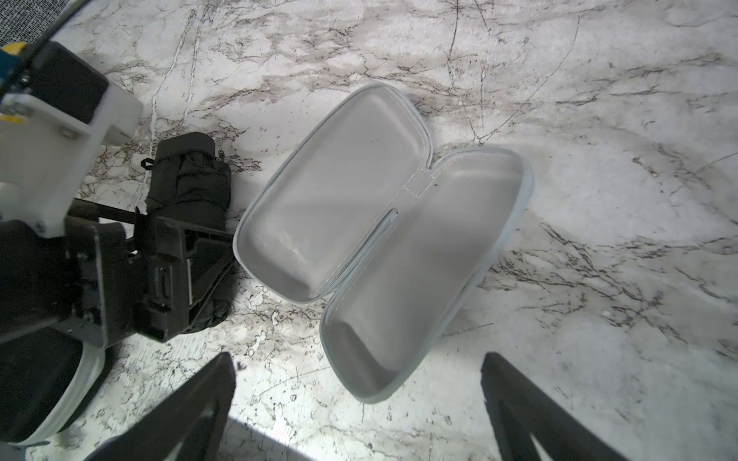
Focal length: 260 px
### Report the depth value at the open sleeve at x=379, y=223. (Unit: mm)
214 millimetres

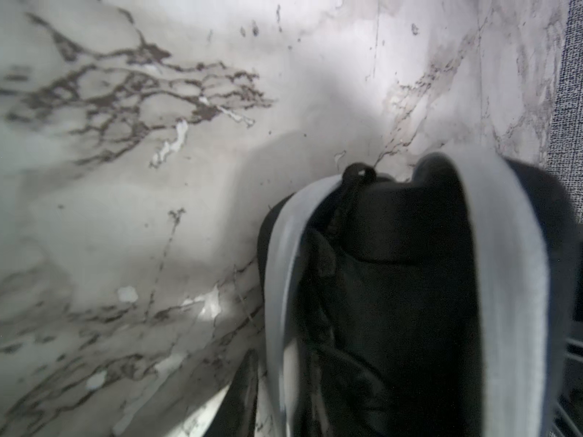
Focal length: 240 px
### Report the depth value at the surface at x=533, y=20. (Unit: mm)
294 millimetres

